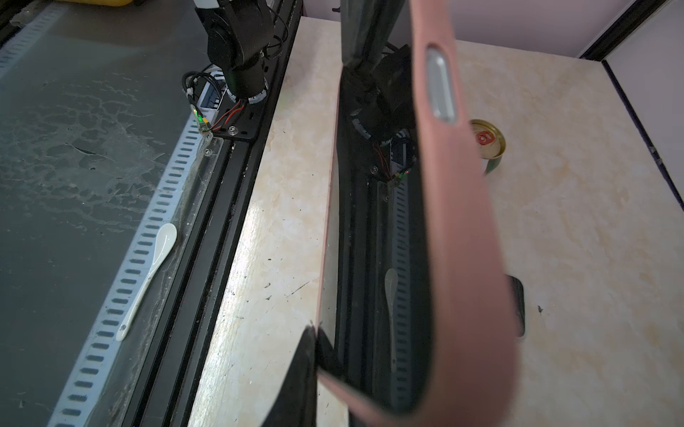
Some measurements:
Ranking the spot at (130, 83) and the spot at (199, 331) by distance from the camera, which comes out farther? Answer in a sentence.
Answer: Between the spot at (130, 83) and the spot at (199, 331), the more distant from the lens is the spot at (130, 83).
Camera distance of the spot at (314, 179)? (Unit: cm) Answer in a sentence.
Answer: Looking through the camera, the spot at (314, 179) is about 37.2 cm away.
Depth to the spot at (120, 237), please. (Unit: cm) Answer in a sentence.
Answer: The picture puts the spot at (120, 237) at a depth of 31.1 cm.
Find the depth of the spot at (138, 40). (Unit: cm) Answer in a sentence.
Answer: The range from the camera to the spot at (138, 40) is 46.8 cm.
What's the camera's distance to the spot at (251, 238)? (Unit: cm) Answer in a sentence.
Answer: The spot at (251, 238) lies at roughly 32.7 cm from the camera.
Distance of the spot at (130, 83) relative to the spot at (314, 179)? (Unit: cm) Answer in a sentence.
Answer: Measured point to point, the spot at (314, 179) and the spot at (130, 83) are 36.7 cm apart.
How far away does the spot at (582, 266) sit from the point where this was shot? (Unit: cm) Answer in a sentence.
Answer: The z-distance from the camera to the spot at (582, 266) is 34.5 cm.
